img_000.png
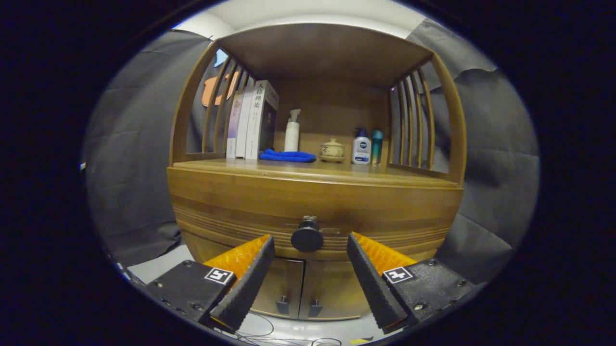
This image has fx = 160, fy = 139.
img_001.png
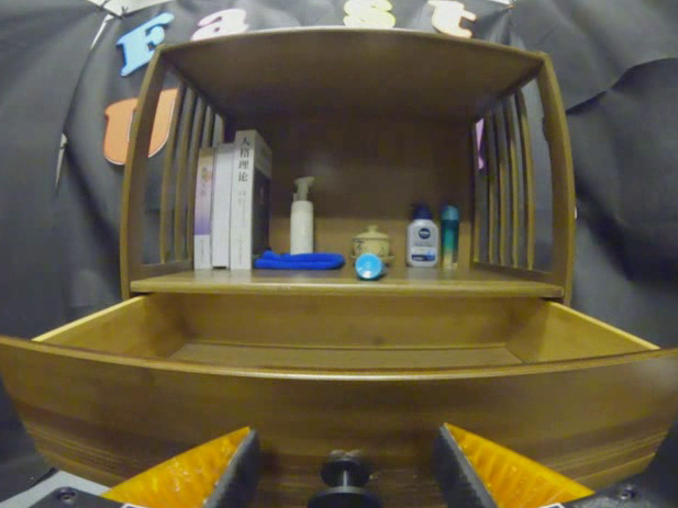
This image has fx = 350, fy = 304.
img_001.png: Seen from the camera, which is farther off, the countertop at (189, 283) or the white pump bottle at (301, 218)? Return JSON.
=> {"answer": "white pump bottle"}
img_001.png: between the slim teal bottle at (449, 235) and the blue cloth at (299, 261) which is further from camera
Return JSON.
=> {"answer": "slim teal bottle"}
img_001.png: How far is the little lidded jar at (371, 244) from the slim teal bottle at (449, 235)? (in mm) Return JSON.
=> {"answer_mm": 175}
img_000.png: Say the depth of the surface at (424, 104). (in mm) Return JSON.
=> {"answer_mm": 275}
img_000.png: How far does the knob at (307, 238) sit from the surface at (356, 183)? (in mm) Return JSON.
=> {"answer_mm": 98}
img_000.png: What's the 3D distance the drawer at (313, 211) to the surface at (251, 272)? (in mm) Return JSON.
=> {"answer_mm": 126}
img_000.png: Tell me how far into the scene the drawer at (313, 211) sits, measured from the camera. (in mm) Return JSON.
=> {"answer_mm": 194}
